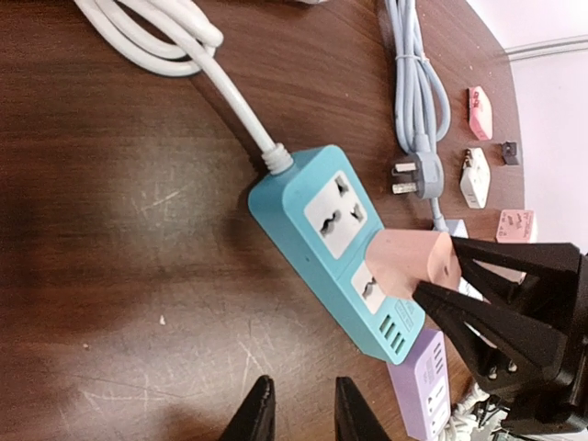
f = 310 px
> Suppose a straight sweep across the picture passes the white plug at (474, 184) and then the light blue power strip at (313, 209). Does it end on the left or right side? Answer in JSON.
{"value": "left"}
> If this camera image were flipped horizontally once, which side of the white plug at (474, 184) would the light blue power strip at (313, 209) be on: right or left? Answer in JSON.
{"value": "right"}
